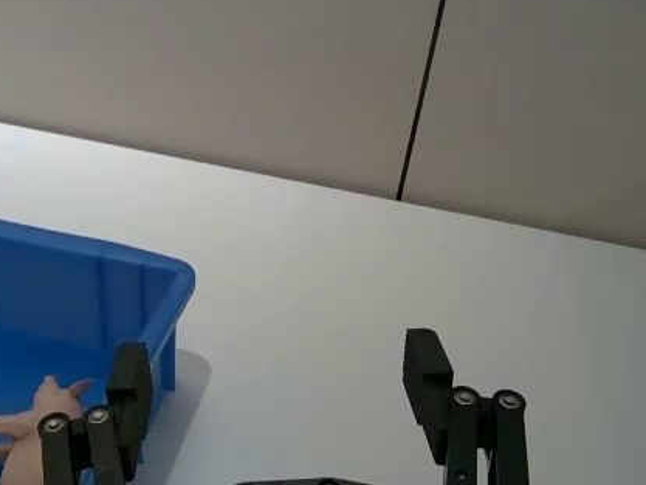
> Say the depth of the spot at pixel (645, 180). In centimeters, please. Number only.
49.2
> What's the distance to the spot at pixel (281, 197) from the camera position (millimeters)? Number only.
511
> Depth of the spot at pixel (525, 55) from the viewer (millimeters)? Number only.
457
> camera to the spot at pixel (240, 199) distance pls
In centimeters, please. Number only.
50.1
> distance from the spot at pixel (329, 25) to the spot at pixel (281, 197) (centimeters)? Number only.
14.4
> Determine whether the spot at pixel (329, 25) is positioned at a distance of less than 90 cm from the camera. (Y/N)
Y
